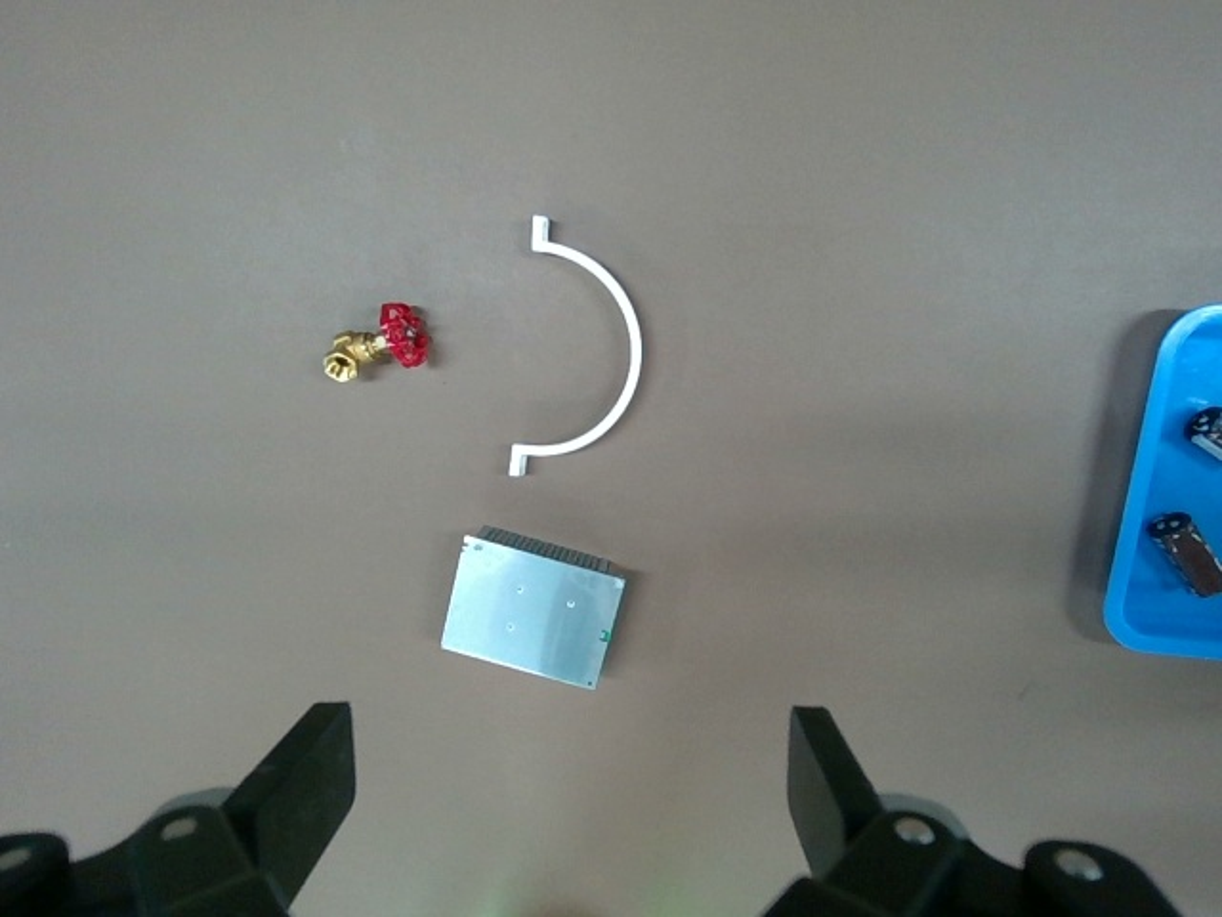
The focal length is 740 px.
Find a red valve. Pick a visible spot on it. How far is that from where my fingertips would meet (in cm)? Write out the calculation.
Where the fingertips would meet: at (570, 746), depth ≈ 16.4 cm
Red valve: at (405, 333), depth ≈ 54.9 cm
Ahead = object depth − fingertip depth = 54.9 − 16.4 = 38.5 cm
Right of the fingertips ≈ -14.7 cm
Down from the fingertips ≈ -16.1 cm
Total distance = √(ahead² + right² + down²) = √(38.5² + (-14.7)² + (-16.1)²) = 44.2 cm
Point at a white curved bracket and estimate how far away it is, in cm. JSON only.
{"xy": [541, 230], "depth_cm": 54.8}
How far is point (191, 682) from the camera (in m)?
0.658
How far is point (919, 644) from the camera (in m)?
0.606
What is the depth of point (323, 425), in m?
0.606
